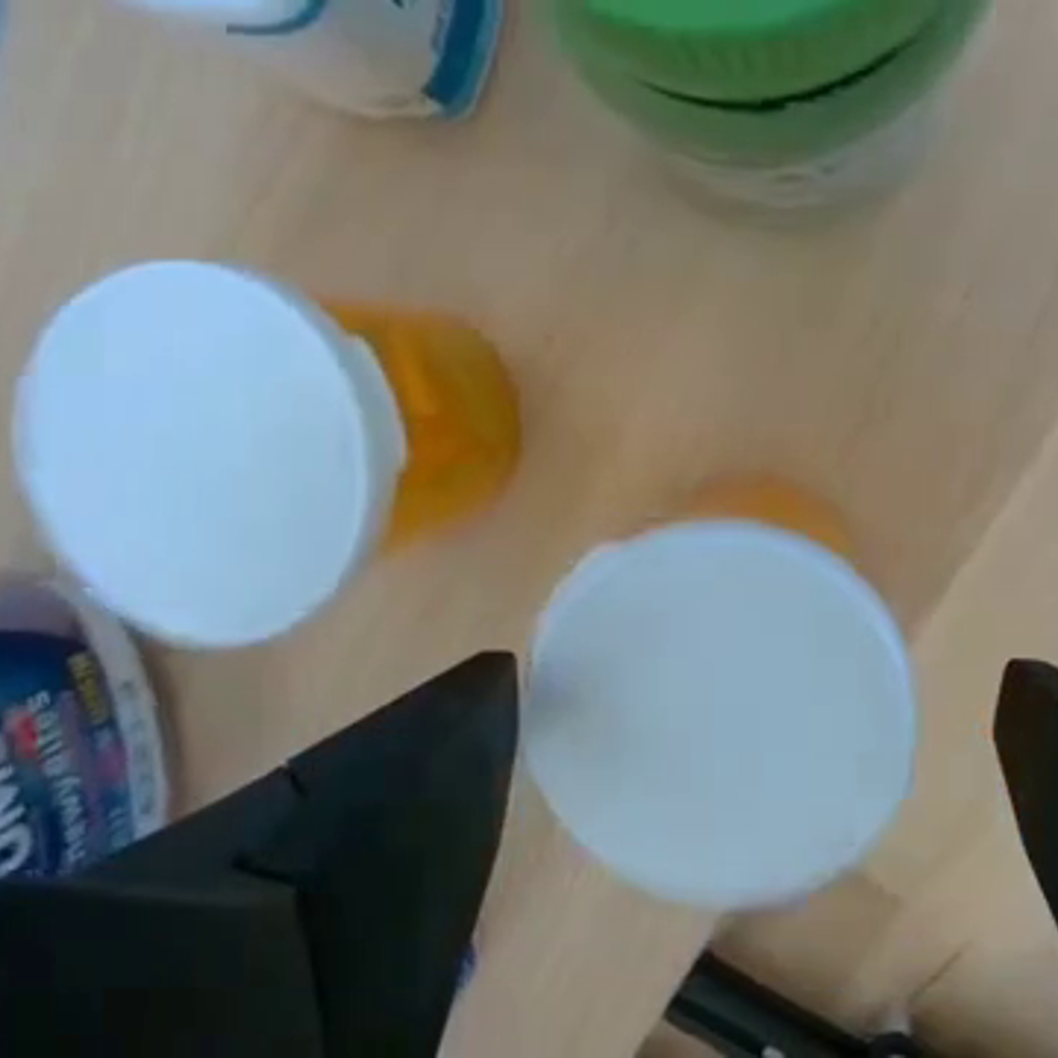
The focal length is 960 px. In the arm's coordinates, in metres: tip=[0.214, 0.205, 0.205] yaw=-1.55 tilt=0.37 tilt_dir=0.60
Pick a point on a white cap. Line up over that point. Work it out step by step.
White cap: at (721, 706)
Spot straight below the gripper: (762, 701)
Gap right in the image ~ -0.004 m
Gap up in the image ~ 0.000 m
Image right, in the arm's axes = (cos(yaw), sin(yaw)) = (cos(-1.55), sin(-1.55)) = (0.021, -1.000)
Image up, in the arm's axes = (-sin(yaw), cos(yaw)) = (1.000, 0.021)
Move = gap right * image right + gap up * image up = -0.004 * (0.021, -1.000) + 0.000 * (1.000, 0.021) = (0.000, 0.004) m
Target = tip + move = (0.214, 0.205) + (0.000, 0.004) = (0.214, 0.209) m
Length of the move = sqrt(0.000**2 + 0.004**2) = 0.004 m
Lined up to begin with (within 0.02 m)? 0.004 < 0.02, so yes
